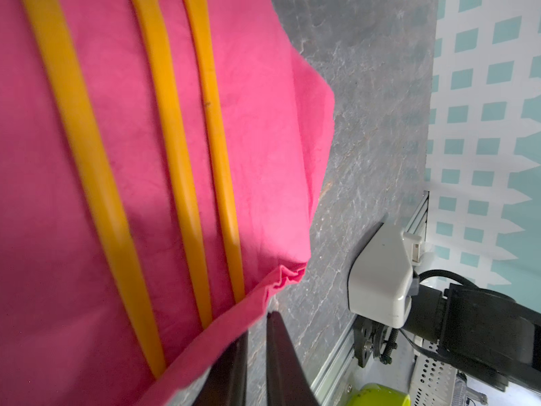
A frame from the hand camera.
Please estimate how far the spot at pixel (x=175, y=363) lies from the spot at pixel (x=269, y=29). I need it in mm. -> Approximately 150 mm.
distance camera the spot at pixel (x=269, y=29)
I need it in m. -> Approximately 0.111 m.
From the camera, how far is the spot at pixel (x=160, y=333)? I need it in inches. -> Approximately 3.6 in.
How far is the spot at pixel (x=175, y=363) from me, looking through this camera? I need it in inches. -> Approximately 3.7 in.
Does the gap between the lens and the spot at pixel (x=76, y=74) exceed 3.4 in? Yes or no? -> No.
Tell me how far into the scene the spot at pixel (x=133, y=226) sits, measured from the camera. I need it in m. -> Approximately 0.078 m.
